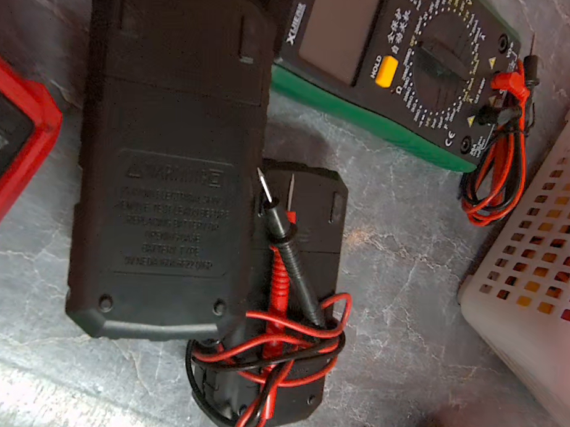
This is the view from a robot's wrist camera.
Seen from the camera, of the larger black meter near [175, 140] and the face-down black multimeter near [318, 236] the further one is the face-down black multimeter.
From the viewpoint of this photo, pixel [470, 193] is 30.1 cm away.
Seen from the camera, pixel [536, 261] lies at a depth of 30.3 cm.
The distance from the camera to pixel [13, 212] comes out to 15.0 cm.
Depth comparison of pixel [498, 310] and pixel [544, 112]: the farther is pixel [544, 112].
